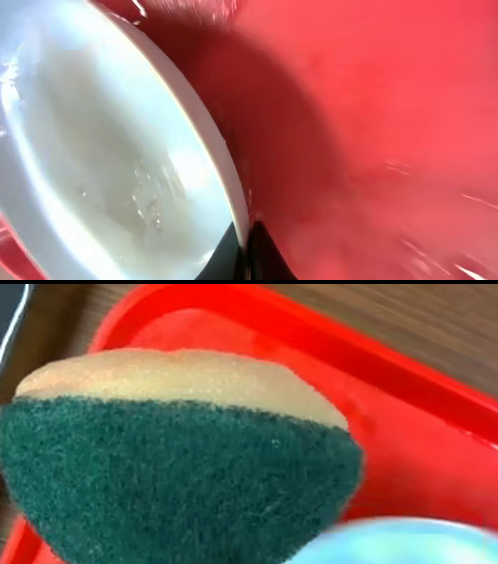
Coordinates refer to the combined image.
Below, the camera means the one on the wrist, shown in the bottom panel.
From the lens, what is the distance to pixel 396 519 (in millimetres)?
254

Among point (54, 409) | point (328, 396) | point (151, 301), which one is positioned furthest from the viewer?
point (328, 396)

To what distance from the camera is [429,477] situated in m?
0.274

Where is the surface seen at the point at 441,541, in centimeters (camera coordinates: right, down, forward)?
(8.2, 5.1, 25.2)

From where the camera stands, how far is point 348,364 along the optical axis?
0.840 feet

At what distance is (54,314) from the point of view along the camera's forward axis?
0.742 ft

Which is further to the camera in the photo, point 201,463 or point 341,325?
point 341,325

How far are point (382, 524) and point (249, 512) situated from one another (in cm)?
18.6

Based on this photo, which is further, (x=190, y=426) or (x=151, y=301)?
(x=151, y=301)

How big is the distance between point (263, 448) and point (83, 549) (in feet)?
0.092

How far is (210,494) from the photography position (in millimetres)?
73

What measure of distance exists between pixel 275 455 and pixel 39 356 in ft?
0.592

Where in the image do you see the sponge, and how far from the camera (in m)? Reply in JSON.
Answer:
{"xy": [176, 509], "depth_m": 0.072}

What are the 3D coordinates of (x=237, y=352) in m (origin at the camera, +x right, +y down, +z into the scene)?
(-0.006, -0.032, 0.245)

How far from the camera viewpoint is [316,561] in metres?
0.242

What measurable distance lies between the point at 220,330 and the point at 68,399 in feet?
0.581

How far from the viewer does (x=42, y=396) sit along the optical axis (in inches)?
2.87

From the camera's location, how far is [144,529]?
0.236ft
